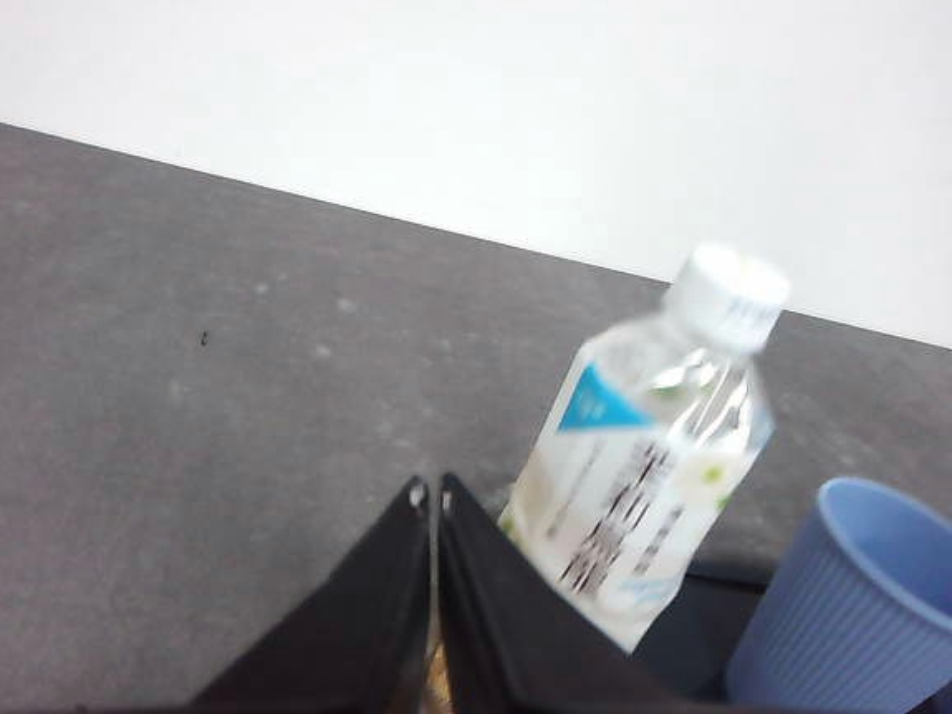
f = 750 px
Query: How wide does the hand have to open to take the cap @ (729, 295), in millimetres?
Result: Close to 30 millimetres.
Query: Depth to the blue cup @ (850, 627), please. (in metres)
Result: I'd say 0.300 metres.
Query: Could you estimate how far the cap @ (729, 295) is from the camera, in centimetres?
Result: I'd estimate 21.1 centimetres.
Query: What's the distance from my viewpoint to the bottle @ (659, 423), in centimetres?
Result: Approximately 21.6 centimetres.
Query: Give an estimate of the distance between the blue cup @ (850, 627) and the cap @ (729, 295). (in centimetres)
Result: About 17.7 centimetres, straight-line.
